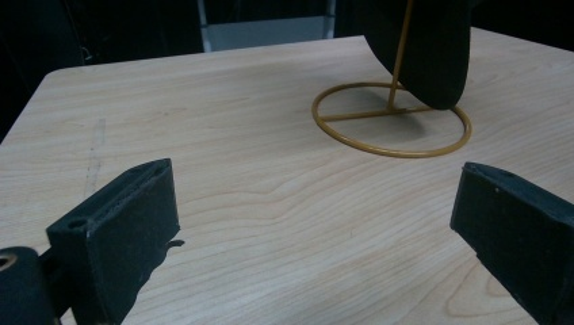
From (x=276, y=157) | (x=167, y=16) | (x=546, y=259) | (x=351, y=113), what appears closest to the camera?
(x=546, y=259)

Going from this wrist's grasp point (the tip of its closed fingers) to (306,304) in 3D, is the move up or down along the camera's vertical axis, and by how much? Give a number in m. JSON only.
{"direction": "down", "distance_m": 0.064}

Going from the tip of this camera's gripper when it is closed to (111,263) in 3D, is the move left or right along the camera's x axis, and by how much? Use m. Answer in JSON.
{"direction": "left", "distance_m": 0.047}

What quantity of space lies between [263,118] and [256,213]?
5.23 inches

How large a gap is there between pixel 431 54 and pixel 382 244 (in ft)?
0.538

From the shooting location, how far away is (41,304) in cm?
5.2

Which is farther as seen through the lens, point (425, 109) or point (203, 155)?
point (425, 109)

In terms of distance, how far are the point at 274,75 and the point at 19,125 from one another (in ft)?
0.939

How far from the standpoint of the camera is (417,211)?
0.653 feet

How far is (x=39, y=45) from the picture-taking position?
1093 mm

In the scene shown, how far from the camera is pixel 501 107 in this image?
0.328 metres

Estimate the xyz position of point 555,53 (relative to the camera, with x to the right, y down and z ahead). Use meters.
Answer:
(0.452, -0.184, 0.492)

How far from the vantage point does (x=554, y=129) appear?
28.8cm

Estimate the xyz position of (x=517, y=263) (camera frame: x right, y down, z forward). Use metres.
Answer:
(0.055, 0.024, 0.069)

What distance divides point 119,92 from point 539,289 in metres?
0.406

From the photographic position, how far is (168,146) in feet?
0.858

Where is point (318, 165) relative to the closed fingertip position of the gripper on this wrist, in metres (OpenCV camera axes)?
(0.016, -0.005, 0.127)

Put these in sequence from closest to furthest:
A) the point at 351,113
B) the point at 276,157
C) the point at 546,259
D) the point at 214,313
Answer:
the point at 546,259 → the point at 214,313 → the point at 276,157 → the point at 351,113

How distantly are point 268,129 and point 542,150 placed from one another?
0.808 feet

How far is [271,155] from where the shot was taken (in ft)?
0.825

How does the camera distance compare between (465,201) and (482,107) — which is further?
(482,107)

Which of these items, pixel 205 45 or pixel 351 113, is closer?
pixel 351 113

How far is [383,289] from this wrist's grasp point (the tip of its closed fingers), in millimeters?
83

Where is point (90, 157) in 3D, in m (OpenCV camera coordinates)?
(-0.168, -0.004, 0.249)

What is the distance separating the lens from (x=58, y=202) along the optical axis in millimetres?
206

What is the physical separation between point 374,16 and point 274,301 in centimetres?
27.8

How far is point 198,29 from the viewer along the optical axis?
1.552 m
